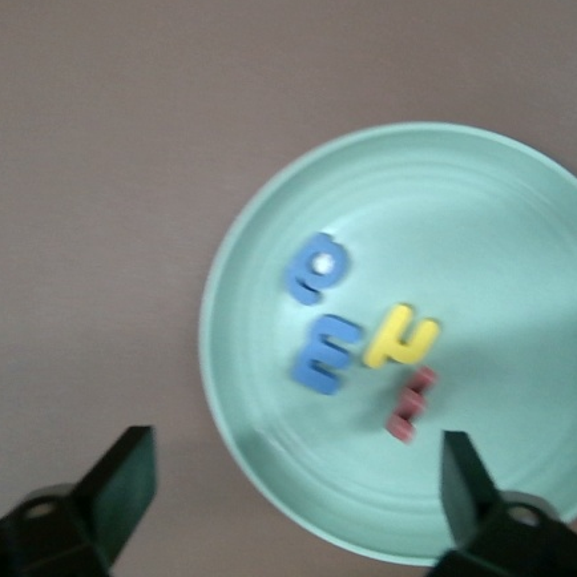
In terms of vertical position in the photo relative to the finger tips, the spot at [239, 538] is further down.
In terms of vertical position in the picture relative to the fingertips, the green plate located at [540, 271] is further up.
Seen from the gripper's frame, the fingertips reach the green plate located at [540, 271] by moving 4.2 inches right, 2.0 inches up and 3.2 inches forward.
